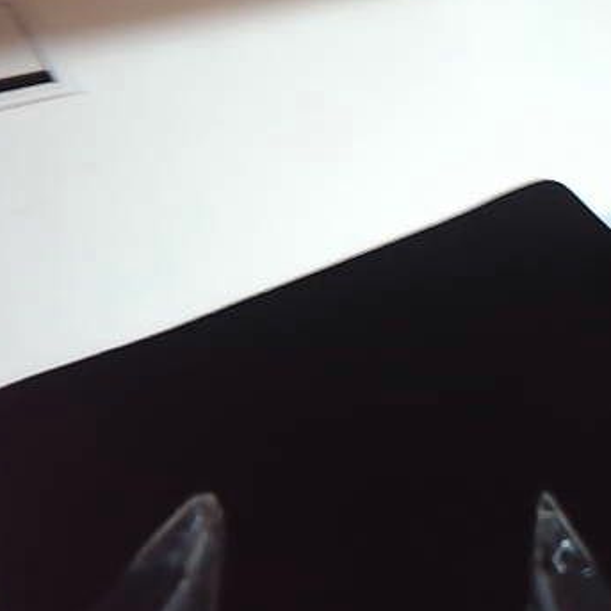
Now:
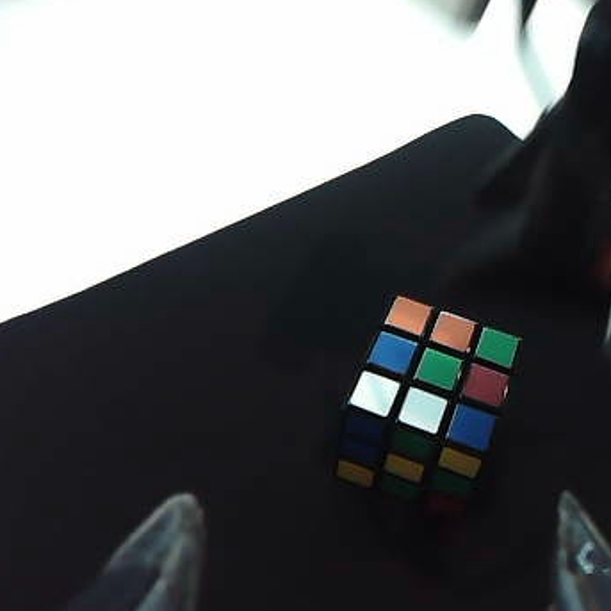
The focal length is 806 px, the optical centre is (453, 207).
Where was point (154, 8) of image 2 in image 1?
[248, 62]
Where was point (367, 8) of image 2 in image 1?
[446, 72]
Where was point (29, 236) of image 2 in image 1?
[126, 272]
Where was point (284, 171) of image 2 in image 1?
[364, 225]
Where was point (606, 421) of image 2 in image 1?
out of view
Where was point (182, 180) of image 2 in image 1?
[269, 228]
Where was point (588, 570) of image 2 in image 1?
on the gripper
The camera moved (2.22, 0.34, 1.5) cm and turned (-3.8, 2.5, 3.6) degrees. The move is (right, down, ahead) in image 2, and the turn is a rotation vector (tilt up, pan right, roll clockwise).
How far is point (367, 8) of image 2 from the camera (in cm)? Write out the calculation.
Match in image 1: (446, 72)
Lens distortion: small
Without the rotation = (446, 72) rotated by (3.8, -2.5, -3.6) degrees = (400, 18)
Parallax in x = 400 − 367 = 33 px
Pixels from centre = 400 − 453 = -53 px
Depth = (focal length × move right − pixels from centre × move ahead) ÷ parallax = (806 × 2.22 − (-53) × 1.5) ÷ 33 = (1789.32 − (-79.5)) ÷ 33 = 1868.82 ÷ 33 = 56.6 cm
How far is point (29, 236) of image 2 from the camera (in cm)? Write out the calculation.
Match in image 1: (126, 272)
Lens distortion: small
Without the rotation = (126, 272) rotated by (3.8, -2.5, -3.6) degrees = (89, 241)
Parallax in x = 89 − 29 = 60 px
Pixels from centre = 89 − 453 = -364 px
Depth = (focal length × move right − pixels from centre × move ahead) ÷ parallax = (806 × 2.22 − (-364) × 1.5) ÷ 60 = (1789.32 − (-546)) ÷ 60 = 2335.32 ÷ 60 = 38.9 cm
